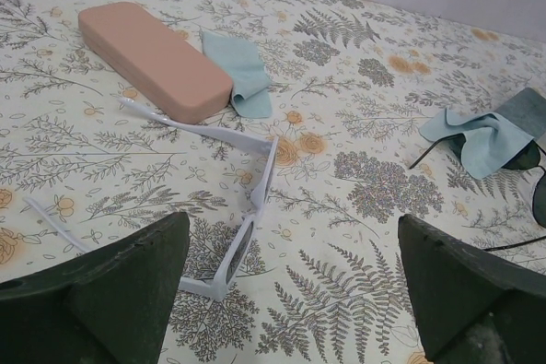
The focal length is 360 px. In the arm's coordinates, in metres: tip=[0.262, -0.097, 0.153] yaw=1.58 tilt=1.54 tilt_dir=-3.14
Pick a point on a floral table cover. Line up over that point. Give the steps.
Floral table cover: at (314, 319)
Where the gripper would land: (233, 322)
Offset right in the image ≈ 0.062 m
Offset up in the image ≈ 0.008 m
Image right, in the arm's axes = (cos(yaw), sin(yaw)) = (cos(1.58), sin(1.58)) = (-0.009, 1.000)
Image up, in the arm's axes = (-sin(yaw), cos(yaw)) = (-1.000, -0.009)
Move = offset right · image right + offset up · image up = 0.062 · (-0.009, 1.000) + 0.008 · (-1.000, -0.009) = (-0.009, 0.062) m
Goal = tip + move = (0.262, -0.097) + (-0.009, 0.062) = (0.253, -0.035) m
Distance to move = √((-0.009)² + 0.062²) = 0.063 m
Lined up before the move (within 0.02 m)? 0.063 ≥ 0.02, so no
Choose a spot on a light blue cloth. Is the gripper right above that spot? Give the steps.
Light blue cloth: at (234, 54)
Where the gripper would land: (233, 322)
Offset right in the image ≈ -0.037 m
Offset up in the image ≈ 0.305 m
Image right, in the arm's axes = (cos(yaw), sin(yaw)) = (cos(1.58), sin(1.58)) = (-0.009, 1.000)
Image up, in the arm's axes = (-sin(yaw), cos(yaw)) = (-1.000, -0.009)
Move = offset right · image right + offset up · image up = -0.037 · (-0.009, 1.000) + 0.305 · (-1.000, -0.009) = (-0.305, -0.040) m
Goal = tip + move = (0.262, -0.097) + (-0.305, -0.040) = (-0.043, -0.137) m
Distance to move = √((-0.305)² + (-0.040)²) = 0.308 m
Lined up (within 0.02 m)? 0.308 ≥ 0.02, so no
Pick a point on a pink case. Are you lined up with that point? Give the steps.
Pink case: at (160, 64)
Where the gripper would land: (233, 322)
Offset right in the image ≈ -0.103 m
Offset up in the image ≈ 0.222 m
Image right, in the arm's axes = (cos(yaw), sin(yaw)) = (cos(1.58), sin(1.58)) = (-0.009, 1.000)
Image up, in the arm's axes = (-sin(yaw), cos(yaw)) = (-1.000, -0.009)
Move = offset right · image right + offset up · image up = -0.103 · (-0.009, 1.000) + 0.222 · (-1.000, -0.009) = (-0.221, -0.105) m
Goal = tip + move = (0.262, -0.097) + (-0.221, -0.105) = (0.041, -0.202) m
Distance to move = √((-0.221)² + (-0.105)²) = 0.245 m
Lined up (within 0.02 m)? 0.245 ≥ 0.02, so no
